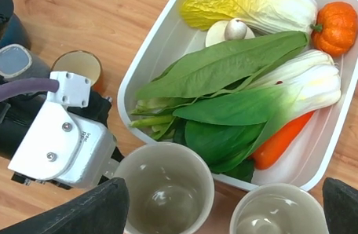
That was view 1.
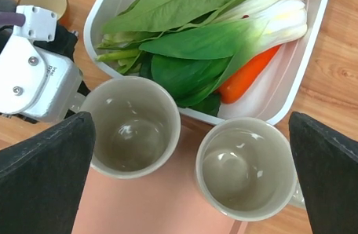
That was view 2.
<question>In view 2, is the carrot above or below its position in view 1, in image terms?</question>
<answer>above</answer>
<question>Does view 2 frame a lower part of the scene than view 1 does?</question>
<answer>yes</answer>
